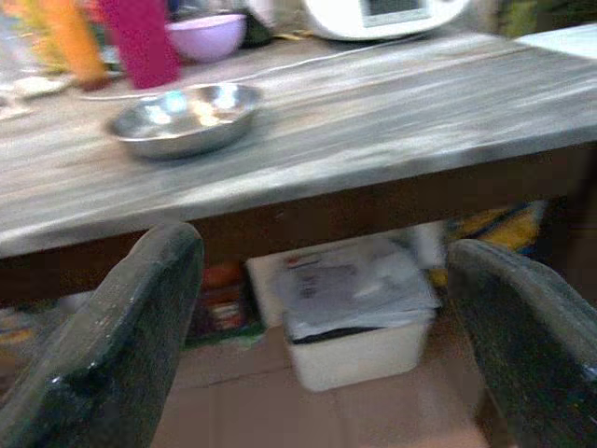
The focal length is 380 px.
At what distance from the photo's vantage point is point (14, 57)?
774 mm

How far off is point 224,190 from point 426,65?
13.91 inches

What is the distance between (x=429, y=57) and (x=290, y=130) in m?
0.279

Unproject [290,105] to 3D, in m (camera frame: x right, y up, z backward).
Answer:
(-0.013, 0.133, -0.430)

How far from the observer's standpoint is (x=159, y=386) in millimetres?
74

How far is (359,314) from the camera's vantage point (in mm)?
764

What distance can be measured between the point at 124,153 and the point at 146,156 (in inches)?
2.06

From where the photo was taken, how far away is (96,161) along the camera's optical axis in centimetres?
37.0

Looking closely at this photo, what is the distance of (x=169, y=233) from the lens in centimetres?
8.8

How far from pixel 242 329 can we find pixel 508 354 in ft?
3.395

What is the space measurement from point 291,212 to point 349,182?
6.8cm

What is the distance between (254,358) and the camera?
3.242 ft

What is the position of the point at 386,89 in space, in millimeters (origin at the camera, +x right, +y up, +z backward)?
(97, 153, -436)

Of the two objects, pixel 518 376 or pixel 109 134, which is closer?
pixel 518 376

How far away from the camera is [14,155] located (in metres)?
0.416

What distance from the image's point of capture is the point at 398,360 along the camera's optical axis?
2.845 ft

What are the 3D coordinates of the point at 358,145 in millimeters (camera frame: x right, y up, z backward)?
(48, 66, -323)

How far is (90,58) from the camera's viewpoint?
0.608 meters

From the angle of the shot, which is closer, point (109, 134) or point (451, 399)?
point (109, 134)

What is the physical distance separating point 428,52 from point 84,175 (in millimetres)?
479

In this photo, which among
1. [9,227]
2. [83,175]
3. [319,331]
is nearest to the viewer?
[9,227]

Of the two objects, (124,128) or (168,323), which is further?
(124,128)

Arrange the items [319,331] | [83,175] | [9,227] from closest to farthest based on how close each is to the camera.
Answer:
[9,227] < [83,175] < [319,331]
